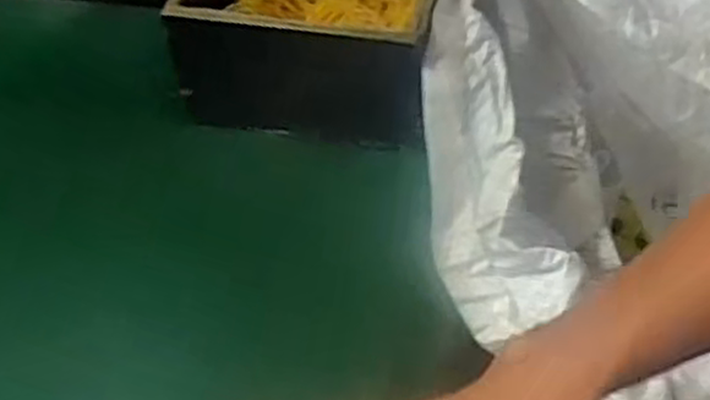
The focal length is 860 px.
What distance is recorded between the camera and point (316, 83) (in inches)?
22.57

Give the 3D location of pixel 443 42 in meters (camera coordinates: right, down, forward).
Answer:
(0.056, -0.100, 0.541)

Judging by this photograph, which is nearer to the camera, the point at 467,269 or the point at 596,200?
the point at 467,269

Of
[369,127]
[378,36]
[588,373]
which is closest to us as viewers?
[588,373]

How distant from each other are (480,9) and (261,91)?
0.159 m

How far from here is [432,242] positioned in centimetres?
53.7

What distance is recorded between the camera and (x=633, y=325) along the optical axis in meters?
0.374

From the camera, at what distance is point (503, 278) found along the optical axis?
535 mm

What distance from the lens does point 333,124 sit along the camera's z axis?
0.604 m

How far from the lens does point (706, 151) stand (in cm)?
60.8

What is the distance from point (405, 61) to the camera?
1.741ft

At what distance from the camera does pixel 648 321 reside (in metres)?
0.373

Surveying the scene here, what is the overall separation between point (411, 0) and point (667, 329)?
30.0cm

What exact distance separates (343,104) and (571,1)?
16.8cm

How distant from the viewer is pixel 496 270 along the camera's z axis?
0.537 m

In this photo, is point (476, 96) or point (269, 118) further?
point (269, 118)

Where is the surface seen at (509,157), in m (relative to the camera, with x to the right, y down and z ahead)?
(0.097, -0.027, 0.533)

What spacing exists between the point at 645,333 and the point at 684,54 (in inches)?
9.67

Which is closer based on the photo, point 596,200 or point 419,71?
point 419,71

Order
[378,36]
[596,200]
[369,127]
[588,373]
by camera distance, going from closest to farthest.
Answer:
[588,373]
[378,36]
[369,127]
[596,200]

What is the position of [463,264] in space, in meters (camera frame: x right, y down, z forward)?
(0.068, 0.040, 0.536)

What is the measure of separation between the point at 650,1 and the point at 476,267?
21.0 cm

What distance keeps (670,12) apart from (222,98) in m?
0.312
